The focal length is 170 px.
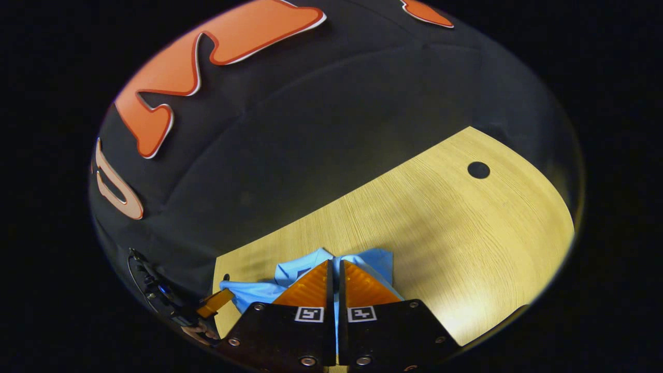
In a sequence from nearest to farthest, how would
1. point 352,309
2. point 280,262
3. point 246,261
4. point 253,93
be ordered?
point 352,309 → point 253,93 → point 280,262 → point 246,261

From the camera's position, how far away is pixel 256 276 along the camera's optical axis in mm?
380

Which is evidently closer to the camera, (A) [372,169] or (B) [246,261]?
(A) [372,169]

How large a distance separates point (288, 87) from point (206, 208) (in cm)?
33.7

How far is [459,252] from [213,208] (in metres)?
0.50

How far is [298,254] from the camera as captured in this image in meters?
0.37

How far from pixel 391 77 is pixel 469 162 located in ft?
0.87

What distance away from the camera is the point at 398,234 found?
0.914 feet

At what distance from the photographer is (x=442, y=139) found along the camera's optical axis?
0.34 metres

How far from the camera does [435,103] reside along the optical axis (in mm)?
238

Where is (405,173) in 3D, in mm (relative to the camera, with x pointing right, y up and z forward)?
(169, 45, 361)

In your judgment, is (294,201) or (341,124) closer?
(341,124)

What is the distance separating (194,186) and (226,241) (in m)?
0.30

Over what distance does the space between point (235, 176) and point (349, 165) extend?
224 millimetres

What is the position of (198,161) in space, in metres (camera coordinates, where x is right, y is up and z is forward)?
(-0.226, 0.056, 0.207)

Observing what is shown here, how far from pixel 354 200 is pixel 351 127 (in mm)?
201

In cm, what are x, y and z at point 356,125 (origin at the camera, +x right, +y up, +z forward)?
(3.8, 12.2, 25.4)

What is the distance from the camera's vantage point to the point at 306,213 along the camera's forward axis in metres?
0.43

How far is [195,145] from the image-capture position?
18.3 cm

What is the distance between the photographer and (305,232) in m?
0.41

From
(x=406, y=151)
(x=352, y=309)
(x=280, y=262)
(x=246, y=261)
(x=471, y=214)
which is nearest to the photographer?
(x=352, y=309)

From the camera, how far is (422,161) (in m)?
0.35

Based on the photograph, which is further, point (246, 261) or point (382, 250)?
point (246, 261)
